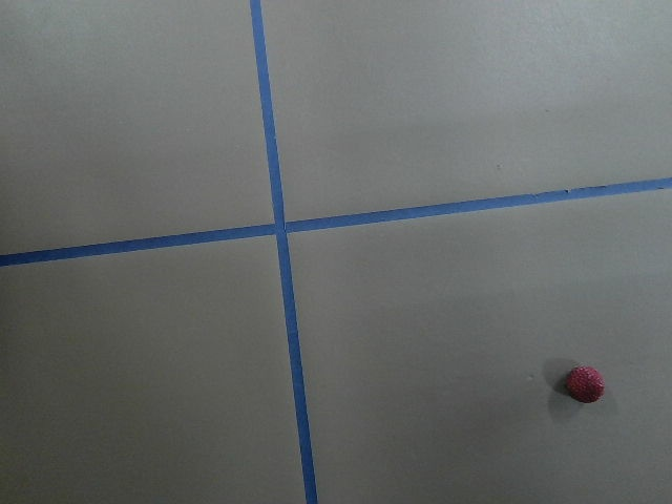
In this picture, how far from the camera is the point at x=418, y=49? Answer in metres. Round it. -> 0.46
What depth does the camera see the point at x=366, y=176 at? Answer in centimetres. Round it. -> 45
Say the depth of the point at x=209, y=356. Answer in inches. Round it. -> 17
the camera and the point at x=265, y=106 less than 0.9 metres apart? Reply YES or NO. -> YES
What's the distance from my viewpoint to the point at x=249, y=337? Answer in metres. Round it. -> 0.43
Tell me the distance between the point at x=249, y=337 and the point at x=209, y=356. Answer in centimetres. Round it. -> 4
